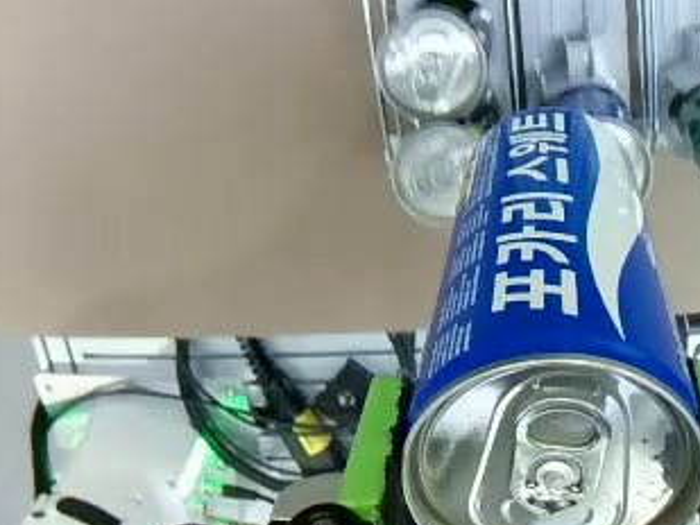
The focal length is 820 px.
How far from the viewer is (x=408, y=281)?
1.832ft

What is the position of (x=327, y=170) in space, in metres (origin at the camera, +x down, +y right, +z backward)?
(-0.060, -0.015, -0.537)

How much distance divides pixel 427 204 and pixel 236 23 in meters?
0.197

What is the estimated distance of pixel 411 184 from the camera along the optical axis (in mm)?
399

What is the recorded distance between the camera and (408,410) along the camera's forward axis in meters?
0.142

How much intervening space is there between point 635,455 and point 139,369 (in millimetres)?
738

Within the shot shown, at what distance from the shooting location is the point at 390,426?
0.135m

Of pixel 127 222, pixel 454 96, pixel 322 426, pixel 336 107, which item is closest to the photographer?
pixel 454 96

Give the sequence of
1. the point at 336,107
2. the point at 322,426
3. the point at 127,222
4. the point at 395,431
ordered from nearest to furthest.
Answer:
the point at 395,431, the point at 336,107, the point at 127,222, the point at 322,426

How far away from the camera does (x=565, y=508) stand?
127 mm

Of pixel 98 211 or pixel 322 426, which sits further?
pixel 322 426

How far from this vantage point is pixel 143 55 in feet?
1.734

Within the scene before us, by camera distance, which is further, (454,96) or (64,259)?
(64,259)

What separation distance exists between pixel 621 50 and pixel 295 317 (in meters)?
0.289

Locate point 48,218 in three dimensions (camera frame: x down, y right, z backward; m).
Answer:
(-0.029, -0.229, -0.595)

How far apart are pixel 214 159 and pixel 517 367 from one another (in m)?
0.453

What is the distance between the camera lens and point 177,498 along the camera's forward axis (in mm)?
744

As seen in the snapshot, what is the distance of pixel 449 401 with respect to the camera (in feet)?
0.406

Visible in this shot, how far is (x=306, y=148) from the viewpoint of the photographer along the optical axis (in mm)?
533

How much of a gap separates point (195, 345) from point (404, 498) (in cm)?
67.7

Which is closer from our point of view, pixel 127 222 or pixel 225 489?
pixel 127 222

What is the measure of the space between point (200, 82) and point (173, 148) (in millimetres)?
51

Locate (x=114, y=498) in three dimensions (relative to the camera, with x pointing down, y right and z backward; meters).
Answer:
(0.208, -0.212, -0.688)
